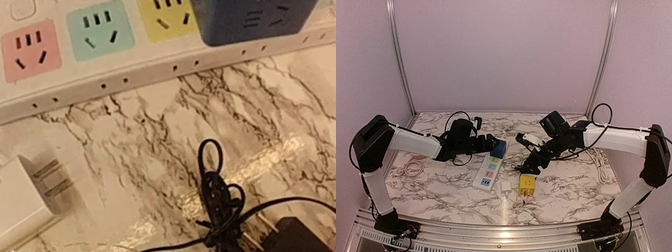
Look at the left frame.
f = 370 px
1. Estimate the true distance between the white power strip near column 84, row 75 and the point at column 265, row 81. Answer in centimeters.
11.0 centimeters
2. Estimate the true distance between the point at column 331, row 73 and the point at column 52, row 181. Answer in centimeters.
19.0 centimeters
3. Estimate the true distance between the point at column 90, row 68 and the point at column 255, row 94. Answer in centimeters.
10.0 centimeters
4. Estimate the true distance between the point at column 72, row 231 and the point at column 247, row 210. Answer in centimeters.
10.2 centimeters
